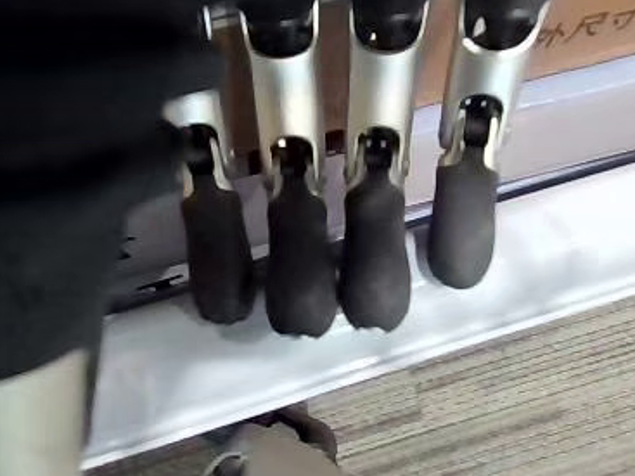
point (135,179) distance from viewpoint: 64 mm
farther item, point (424,274) vs point (552,440): Point (552,440)
point (575,208) z distance from camera: 125 mm
point (561,274) camera depth: 127 mm
point (523,232) z distance from camera: 124 mm
depth to point (59,411): 71 mm
true distance point (552,440) to point (135,179): 650 mm
